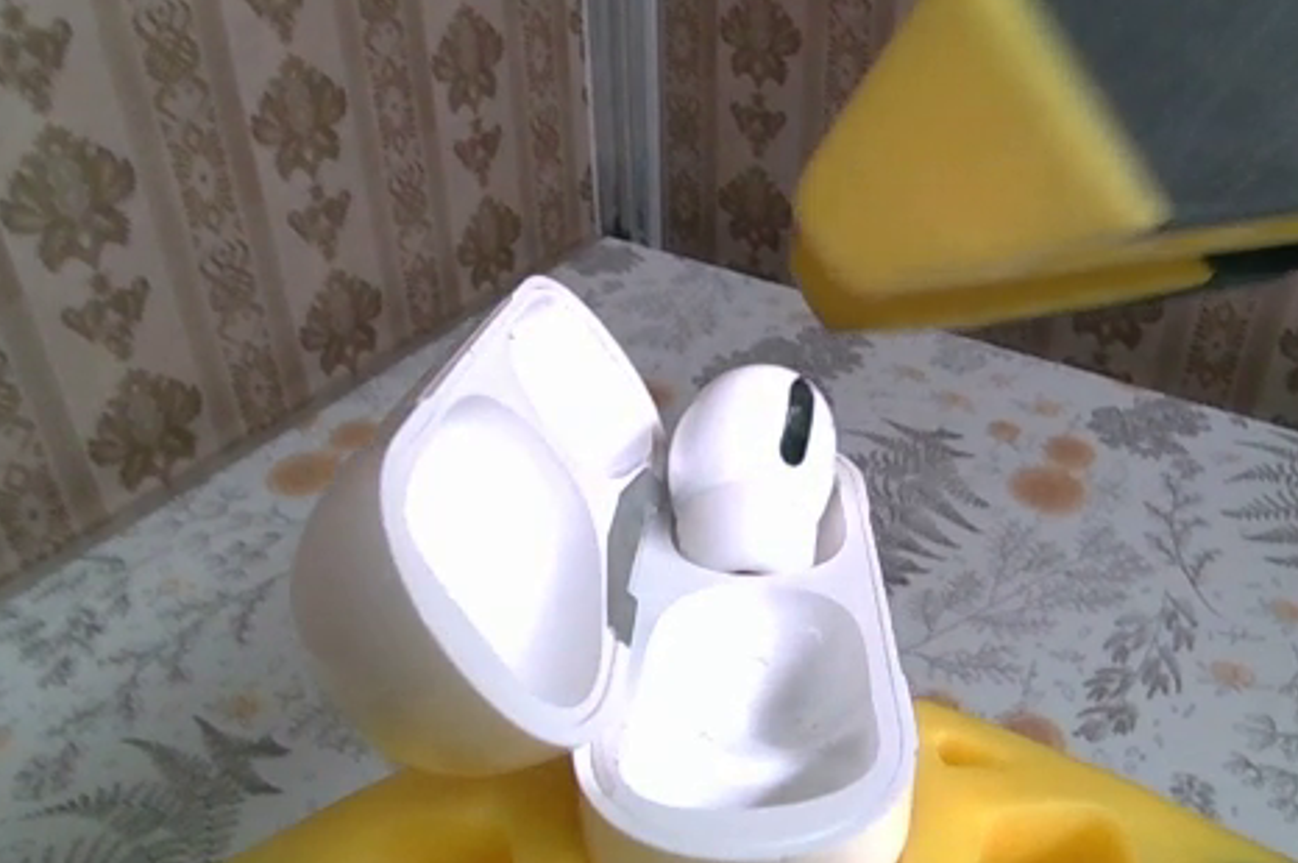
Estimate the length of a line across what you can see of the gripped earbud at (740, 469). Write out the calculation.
Physical size ~ 1.5 cm
Edges: (667, 469), (834, 469)
Size in pixels = 834 - 667 = 167 px
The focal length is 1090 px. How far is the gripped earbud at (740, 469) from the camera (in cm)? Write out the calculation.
Depth = focal length * physical size / size in pixels = 1090 * 1.5 / 167 = 9.8 cm
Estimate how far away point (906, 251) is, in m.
0.12
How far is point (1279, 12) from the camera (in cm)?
9.9
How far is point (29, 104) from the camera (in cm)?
50.2
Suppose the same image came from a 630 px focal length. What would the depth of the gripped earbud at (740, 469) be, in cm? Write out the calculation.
Depth = focal length * physical size / size in pixels = 630 * 1.5 / 167 = 5.7 cm
